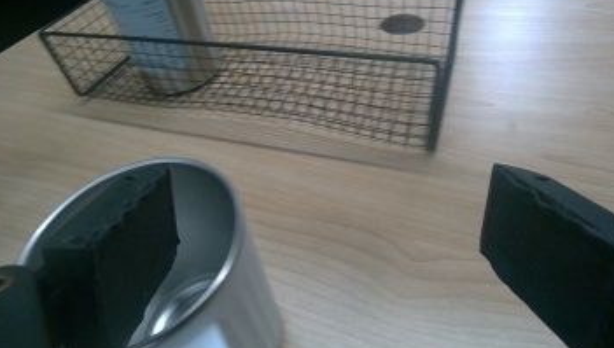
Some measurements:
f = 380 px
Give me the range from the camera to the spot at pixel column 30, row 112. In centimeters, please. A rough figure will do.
41 cm
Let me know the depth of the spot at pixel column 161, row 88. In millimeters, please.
383 mm
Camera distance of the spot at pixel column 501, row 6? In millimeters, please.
426 mm
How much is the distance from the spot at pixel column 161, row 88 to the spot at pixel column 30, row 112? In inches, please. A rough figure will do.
6 in
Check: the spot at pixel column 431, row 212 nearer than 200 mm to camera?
no
